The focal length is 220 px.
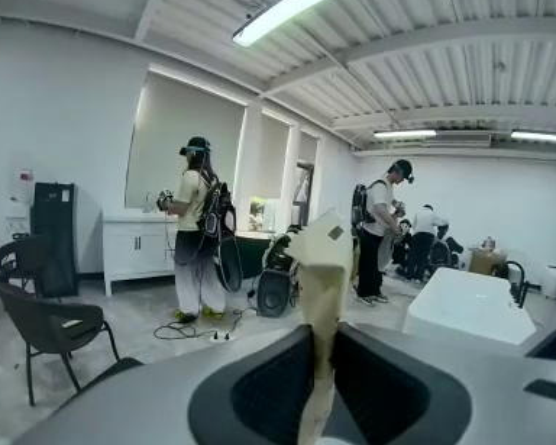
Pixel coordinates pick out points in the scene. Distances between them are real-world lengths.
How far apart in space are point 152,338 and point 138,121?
2.362 metres

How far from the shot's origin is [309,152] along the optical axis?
14.551ft

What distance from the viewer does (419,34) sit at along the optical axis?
1.375 metres

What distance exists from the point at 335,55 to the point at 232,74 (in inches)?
58.58

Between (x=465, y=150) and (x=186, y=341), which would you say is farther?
(x=465, y=150)

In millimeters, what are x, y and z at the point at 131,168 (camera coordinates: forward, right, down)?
(2406, -1767, -622)

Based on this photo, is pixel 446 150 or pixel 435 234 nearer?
pixel 435 234

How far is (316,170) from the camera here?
4.538 meters

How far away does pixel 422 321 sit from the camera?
0.931 m

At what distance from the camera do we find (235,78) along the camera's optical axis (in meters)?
2.767

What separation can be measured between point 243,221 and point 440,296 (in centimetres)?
290.3

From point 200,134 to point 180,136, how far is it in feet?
0.977

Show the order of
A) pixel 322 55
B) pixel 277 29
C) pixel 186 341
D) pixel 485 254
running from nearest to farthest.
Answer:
pixel 186 341 < pixel 277 29 < pixel 322 55 < pixel 485 254

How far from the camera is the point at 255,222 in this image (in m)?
3.764

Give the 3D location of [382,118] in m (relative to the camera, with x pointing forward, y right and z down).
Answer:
(3.359, 1.814, -1.881)

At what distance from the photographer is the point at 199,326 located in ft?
5.608

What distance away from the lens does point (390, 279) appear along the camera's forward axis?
323.8 cm

